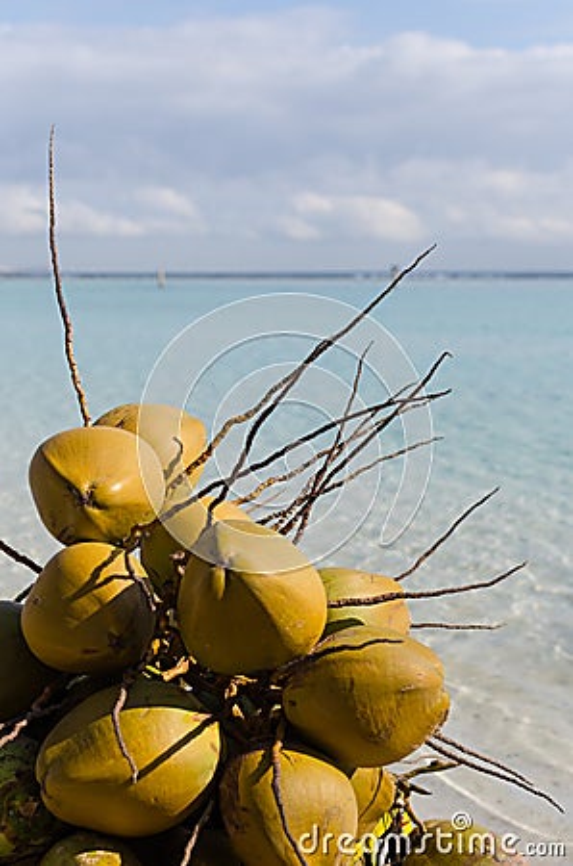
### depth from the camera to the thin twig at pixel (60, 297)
roughly 229.0 centimeters

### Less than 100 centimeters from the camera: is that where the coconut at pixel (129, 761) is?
no

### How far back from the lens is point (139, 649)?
roughly 215.0 centimeters

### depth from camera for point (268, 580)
roughly 205.1 centimeters

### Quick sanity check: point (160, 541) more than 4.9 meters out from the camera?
no

